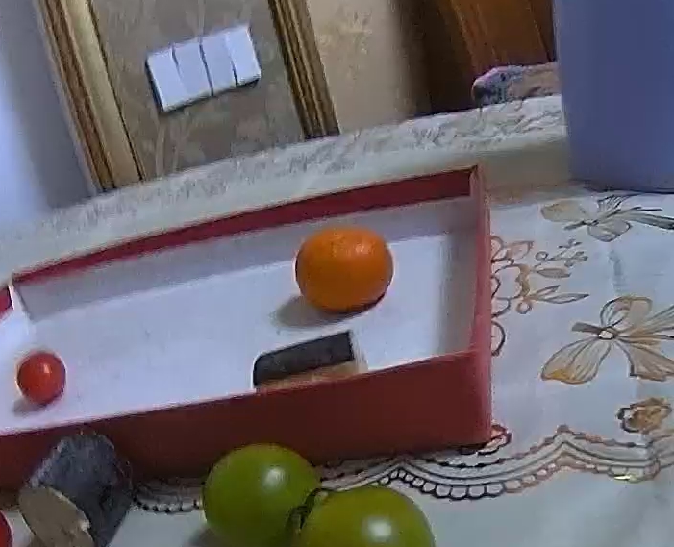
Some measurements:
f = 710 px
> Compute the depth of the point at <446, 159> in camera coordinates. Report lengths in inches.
About 21.2 in from the camera.
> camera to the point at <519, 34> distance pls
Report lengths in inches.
The camera is 50.0 in from the point at <519, 34>.
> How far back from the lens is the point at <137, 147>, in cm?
Approximately 107.7 cm.
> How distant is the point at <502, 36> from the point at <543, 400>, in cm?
It's about 115.1 cm.
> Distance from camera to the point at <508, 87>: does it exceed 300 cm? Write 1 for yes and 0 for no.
0
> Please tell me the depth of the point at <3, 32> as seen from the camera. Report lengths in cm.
I'd estimate 101.7 cm.
